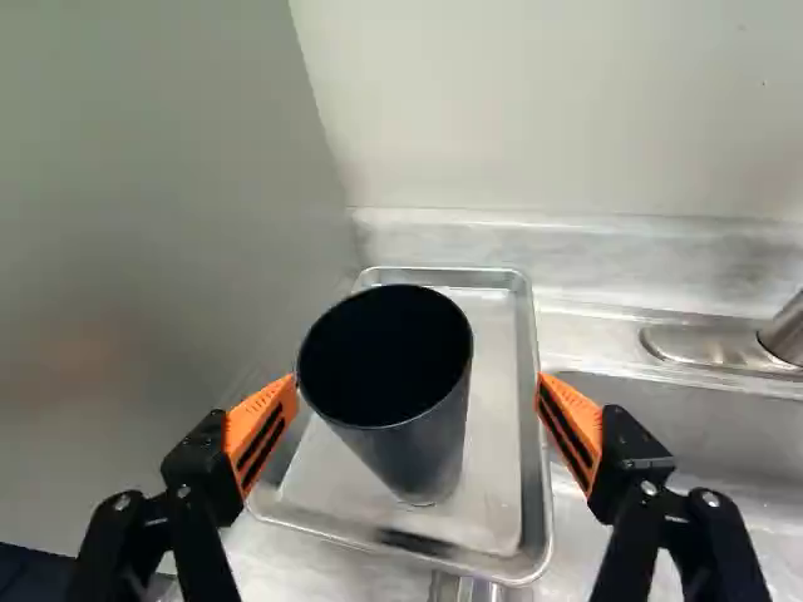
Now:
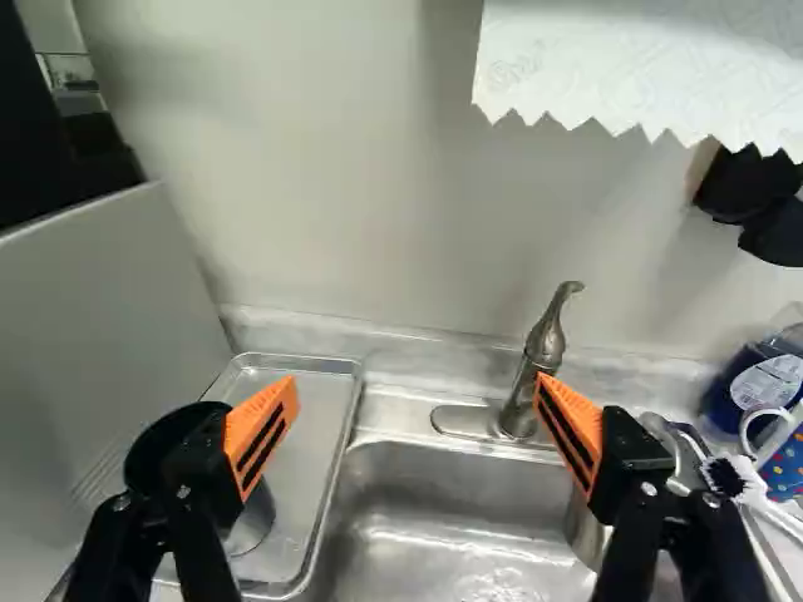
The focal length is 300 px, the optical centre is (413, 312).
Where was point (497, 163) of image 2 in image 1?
out of view
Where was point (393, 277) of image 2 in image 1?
[592, 127]
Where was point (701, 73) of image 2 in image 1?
out of view
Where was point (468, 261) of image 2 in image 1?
[740, 75]
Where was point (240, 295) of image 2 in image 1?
[360, 195]
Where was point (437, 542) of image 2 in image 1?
hidden
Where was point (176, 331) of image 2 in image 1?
[306, 223]
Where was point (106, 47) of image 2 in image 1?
out of view
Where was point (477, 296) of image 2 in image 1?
[737, 145]
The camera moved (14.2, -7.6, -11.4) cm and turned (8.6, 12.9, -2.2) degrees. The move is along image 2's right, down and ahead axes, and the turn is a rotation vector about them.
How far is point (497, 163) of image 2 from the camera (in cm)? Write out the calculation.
Match in image 1: out of view, so can't triangulate
Depth by eye ≈ 36.0 cm
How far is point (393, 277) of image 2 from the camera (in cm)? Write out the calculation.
Match in image 1: (592, 127)
Lens distortion: small
With the camera's turn undone = (592, 127) rotated by (-8.6, -12.9, 2.2) degrees = (506, 203)
Disparity in x = 506 − 393 = 113 px
Pixels from centre = 506 − 413 = 93 px
Depth = (focal length × move right − pixels from centre × move ahead) / disparity = (300 × 14.2 − 93 × (-11.4)) / 113 = (4260 − (-1060.2)) / 113 = 5320.2 / 113 = 47.1 cm
